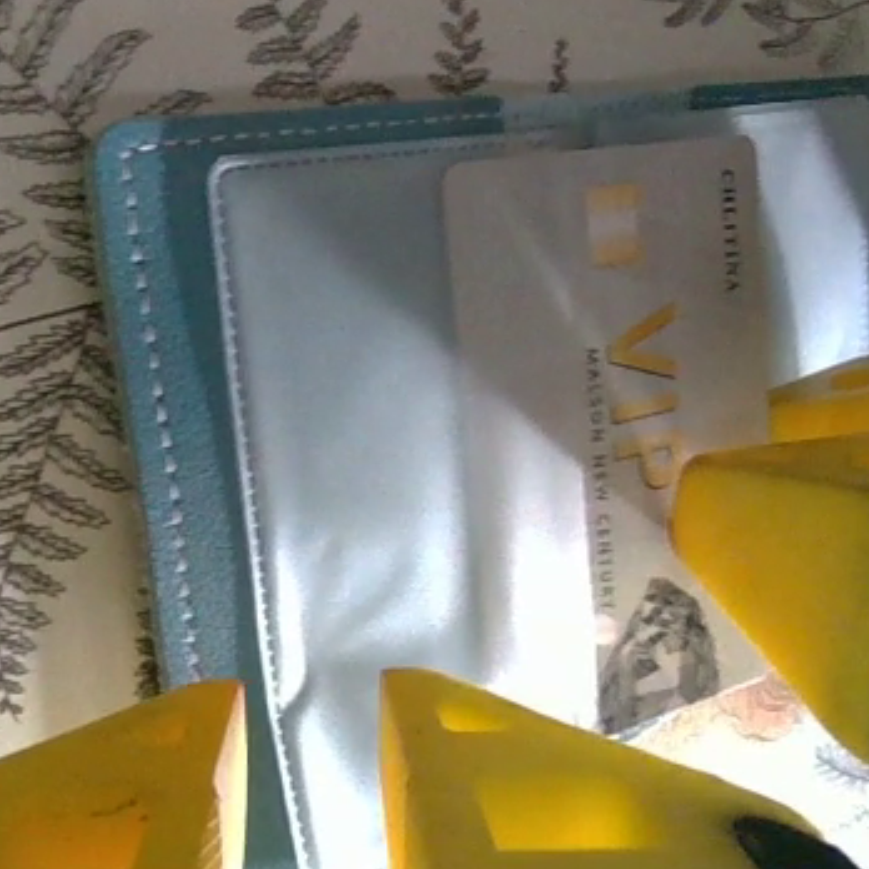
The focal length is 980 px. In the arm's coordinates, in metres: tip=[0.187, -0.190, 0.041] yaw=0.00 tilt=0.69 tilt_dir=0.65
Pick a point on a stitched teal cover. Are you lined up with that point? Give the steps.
Stitched teal cover: at (151, 171)
Going straight down, the gripper lands at: (209, 657)
Error right in the image ≈ -0.006 m
Error up in the image ≈ 0.055 m
Image right, in the arm's axes = (cos(yaw), sin(yaw)) = (cos(0.00), sin(0.00)) = (1.000, 0.000)
Image up, in the arm's axes = (-sin(yaw), cos(yaw)) = (0.000, 1.000)
Move = error right × image right + error up × image up = -0.006 × (1.000, 0.000) + 0.055 × (0.000, 1.000) = (-0.006, 0.055) m
Target = tip + move = (0.187, -0.190) + (-0.006, 0.055) = (0.181, -0.135) m
Distance to move = √((-0.006)² + 0.055²) = 0.055 m
Lined up (within 0.02 m)? 0.055 ≥ 0.02, so no
